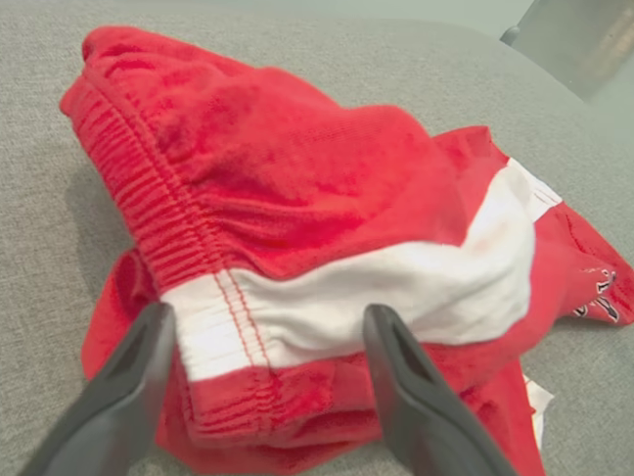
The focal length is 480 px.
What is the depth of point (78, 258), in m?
0.171
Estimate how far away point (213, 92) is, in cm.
12.2
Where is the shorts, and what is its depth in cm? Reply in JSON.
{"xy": [263, 347], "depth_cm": 10.7}
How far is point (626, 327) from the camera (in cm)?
26.4
